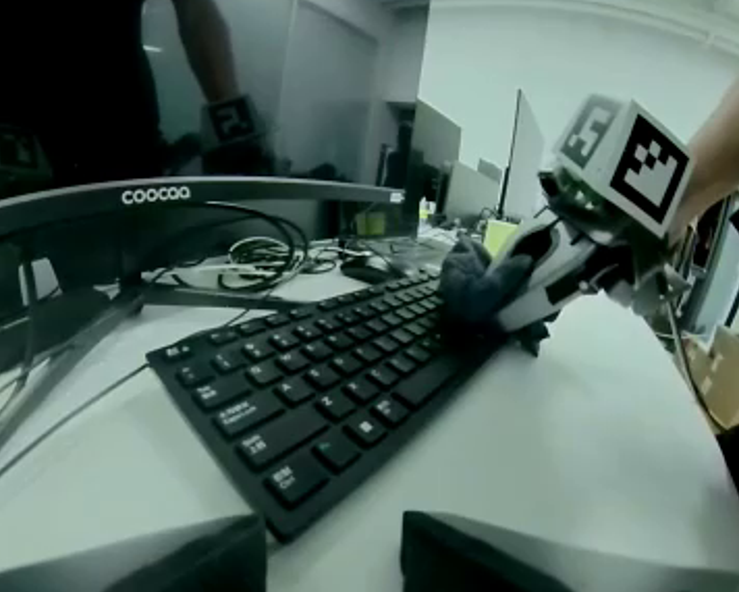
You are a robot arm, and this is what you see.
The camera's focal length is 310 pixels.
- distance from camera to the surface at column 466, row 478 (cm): 13
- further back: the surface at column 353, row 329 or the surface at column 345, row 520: surface at column 353, row 329
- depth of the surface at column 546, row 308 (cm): 23
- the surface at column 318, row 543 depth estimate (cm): 9
